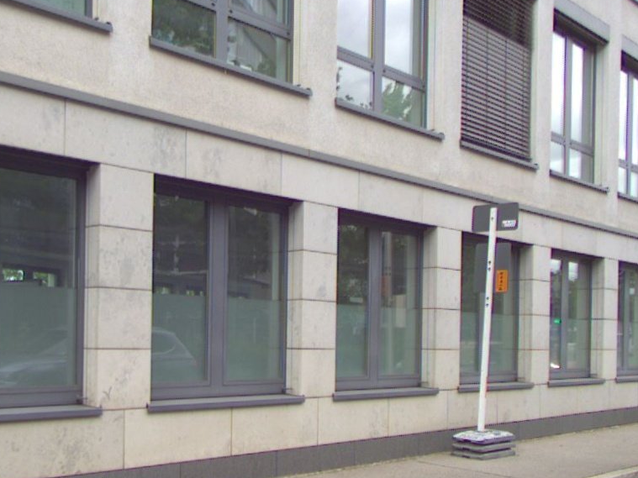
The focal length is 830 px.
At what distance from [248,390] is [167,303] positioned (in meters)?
1.36

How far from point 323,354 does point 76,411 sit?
131 inches

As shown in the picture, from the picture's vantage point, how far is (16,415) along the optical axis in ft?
19.5

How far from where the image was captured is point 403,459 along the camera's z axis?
9.83m

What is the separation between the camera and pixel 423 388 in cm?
1056

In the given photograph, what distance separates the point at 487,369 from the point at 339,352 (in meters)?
2.24

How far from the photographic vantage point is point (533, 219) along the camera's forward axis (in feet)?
43.0

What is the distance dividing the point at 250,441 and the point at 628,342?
34.3ft

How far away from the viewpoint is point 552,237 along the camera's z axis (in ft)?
44.7

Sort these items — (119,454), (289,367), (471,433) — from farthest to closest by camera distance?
(471,433) > (289,367) > (119,454)

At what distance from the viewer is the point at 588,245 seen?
14.7 meters

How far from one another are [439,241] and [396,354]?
1.50m

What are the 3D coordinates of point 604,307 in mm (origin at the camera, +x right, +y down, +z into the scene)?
(4672, 1181, 15366)

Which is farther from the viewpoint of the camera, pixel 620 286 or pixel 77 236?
pixel 620 286

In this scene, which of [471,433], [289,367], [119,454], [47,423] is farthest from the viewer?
[471,433]

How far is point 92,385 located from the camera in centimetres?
671

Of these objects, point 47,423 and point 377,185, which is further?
point 377,185

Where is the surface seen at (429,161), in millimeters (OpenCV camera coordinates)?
(1298, -892, 10962)

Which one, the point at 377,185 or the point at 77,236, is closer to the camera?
the point at 77,236

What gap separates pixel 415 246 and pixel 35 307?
602 centimetres

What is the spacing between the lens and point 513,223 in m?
11.0

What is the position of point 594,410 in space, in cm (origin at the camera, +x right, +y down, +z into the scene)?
(438, 273, 1466)

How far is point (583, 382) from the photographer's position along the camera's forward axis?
14311 mm
